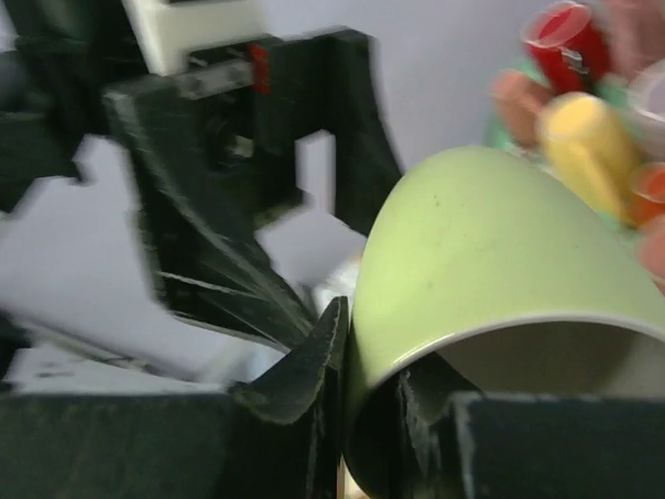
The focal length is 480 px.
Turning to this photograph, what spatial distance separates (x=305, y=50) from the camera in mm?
220

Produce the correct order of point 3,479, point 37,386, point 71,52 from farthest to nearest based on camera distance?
point 37,386 > point 71,52 > point 3,479

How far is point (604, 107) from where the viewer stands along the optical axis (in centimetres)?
41.9

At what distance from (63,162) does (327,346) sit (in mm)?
216

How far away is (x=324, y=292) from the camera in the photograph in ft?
2.48

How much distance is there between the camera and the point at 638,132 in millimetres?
413

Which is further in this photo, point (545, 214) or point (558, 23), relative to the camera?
point (558, 23)

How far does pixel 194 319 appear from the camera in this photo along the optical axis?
0.21 meters

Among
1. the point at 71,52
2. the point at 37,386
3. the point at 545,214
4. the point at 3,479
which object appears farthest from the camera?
the point at 37,386

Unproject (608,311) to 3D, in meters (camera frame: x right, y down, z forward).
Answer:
(0.051, 0.011, 0.085)

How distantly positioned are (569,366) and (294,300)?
97 millimetres

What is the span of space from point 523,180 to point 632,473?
11.0 cm

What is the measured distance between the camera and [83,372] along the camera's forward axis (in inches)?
17.39

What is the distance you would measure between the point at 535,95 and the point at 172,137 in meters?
0.50

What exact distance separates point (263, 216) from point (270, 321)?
3.02 inches

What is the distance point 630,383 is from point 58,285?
0.79 m

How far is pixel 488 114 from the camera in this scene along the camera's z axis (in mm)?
717

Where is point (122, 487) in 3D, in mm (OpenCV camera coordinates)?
(-13, 15, 31)

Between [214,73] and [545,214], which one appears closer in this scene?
[545,214]

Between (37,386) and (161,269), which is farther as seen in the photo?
(37,386)

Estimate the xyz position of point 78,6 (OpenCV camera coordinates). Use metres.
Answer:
(-0.111, -0.107, 0.217)

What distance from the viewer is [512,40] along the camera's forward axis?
66.1 cm

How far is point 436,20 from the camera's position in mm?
627
